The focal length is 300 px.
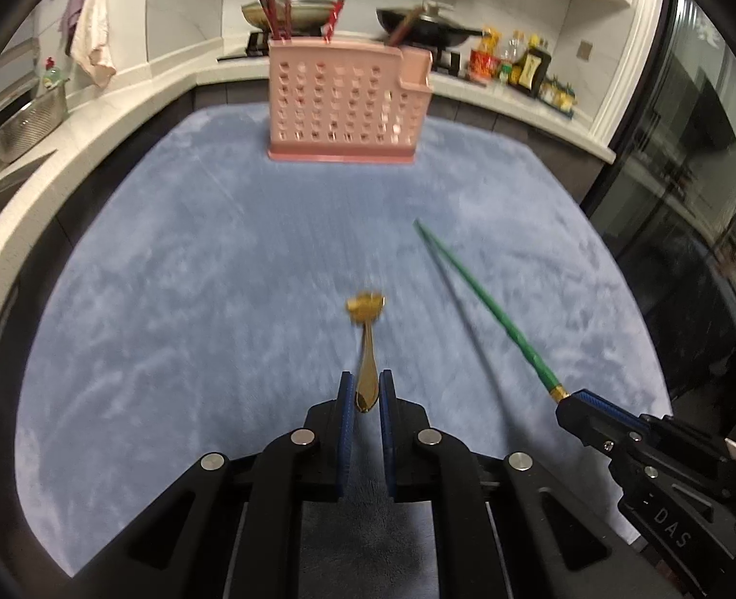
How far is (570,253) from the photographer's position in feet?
1.001

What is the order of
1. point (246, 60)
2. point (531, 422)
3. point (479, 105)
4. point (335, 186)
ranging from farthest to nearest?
point (479, 105)
point (246, 60)
point (335, 186)
point (531, 422)

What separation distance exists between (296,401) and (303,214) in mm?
170

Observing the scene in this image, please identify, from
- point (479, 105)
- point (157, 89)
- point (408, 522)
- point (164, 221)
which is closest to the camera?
point (408, 522)

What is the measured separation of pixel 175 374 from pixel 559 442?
0.915 feet

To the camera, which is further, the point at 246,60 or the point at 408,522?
the point at 246,60

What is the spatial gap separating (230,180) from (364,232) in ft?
0.540

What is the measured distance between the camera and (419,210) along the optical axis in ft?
0.961

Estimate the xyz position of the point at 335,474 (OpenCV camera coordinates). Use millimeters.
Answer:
(-8, 46, 69)

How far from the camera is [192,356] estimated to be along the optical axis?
0.171 m

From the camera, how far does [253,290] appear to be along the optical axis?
0.208 metres

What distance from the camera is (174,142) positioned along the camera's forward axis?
1.067 ft

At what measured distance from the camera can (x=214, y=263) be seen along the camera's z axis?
0.710 feet

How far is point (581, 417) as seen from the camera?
0.366 feet

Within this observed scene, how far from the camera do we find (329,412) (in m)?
0.098

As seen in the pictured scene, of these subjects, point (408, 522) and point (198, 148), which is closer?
point (408, 522)

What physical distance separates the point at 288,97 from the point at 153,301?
0.240 m

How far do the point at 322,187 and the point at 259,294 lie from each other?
0.474ft

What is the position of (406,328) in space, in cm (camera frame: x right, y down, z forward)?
(2.8, 2.1, 21.0)

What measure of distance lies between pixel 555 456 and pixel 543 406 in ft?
0.137

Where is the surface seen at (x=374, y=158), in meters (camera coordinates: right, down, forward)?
(0.009, -0.173, 0.334)

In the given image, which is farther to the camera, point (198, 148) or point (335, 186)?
point (198, 148)

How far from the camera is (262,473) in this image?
6.2 centimetres
